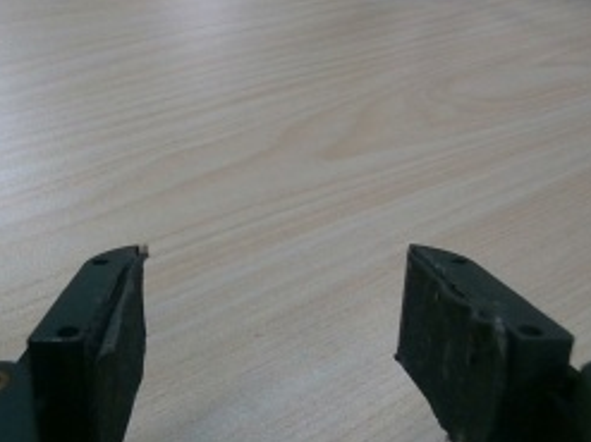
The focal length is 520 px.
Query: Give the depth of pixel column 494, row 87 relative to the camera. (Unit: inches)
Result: It's about 10.7 inches away.
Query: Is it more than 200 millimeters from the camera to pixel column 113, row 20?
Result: Yes.
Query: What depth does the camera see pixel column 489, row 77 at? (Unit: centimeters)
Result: Estimated at 27.9 centimeters.
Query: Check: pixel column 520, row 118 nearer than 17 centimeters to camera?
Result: No.
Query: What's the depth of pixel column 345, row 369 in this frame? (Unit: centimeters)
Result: Roughly 13.8 centimeters.
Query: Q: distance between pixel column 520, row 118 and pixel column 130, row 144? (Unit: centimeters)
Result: Around 17.3 centimeters, point to point.
